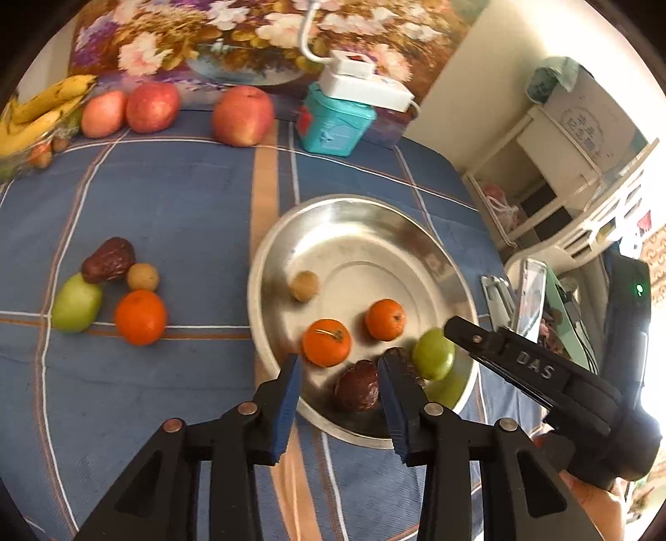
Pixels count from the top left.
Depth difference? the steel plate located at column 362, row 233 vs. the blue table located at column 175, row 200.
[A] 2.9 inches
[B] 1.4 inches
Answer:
[A] 2.9 inches
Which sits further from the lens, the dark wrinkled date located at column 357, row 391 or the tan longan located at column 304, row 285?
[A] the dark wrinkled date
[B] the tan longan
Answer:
[B] the tan longan
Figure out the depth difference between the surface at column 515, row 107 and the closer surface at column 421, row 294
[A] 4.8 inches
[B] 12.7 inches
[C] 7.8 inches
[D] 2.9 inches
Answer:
[D] 2.9 inches
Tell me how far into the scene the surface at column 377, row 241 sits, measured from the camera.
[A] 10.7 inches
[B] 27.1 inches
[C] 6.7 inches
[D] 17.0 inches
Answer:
[A] 10.7 inches
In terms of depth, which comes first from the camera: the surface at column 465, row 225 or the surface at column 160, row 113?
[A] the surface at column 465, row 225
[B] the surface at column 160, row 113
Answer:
[B] the surface at column 160, row 113
